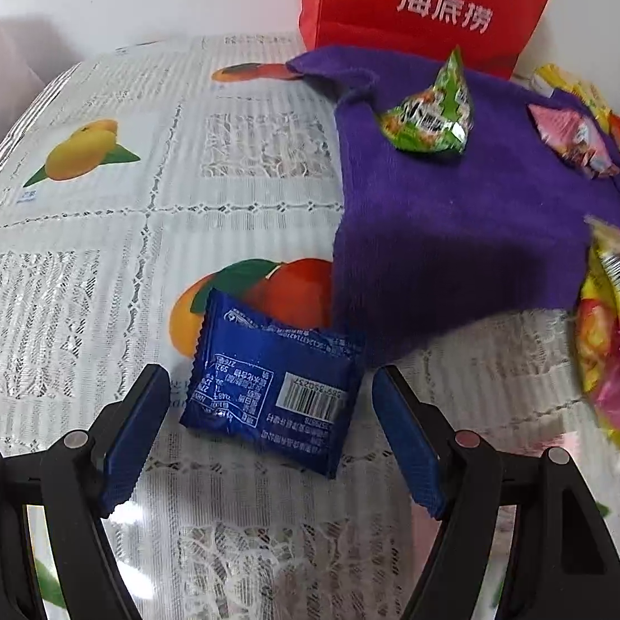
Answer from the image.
will need to grip the blue packet located at (275, 385), how wide is it
In cm, please. Number only. Answer: 6
The green packet located at (434, 120) and the blue packet located at (275, 385): which one is nearer to the camera? Answer: blue packet
